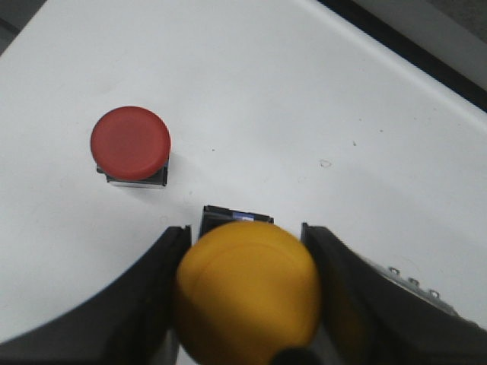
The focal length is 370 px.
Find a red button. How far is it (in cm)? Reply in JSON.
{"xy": [131, 138], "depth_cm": 18.5}
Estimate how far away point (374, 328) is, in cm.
7.2
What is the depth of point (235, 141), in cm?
27.3
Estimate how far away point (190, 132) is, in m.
0.27
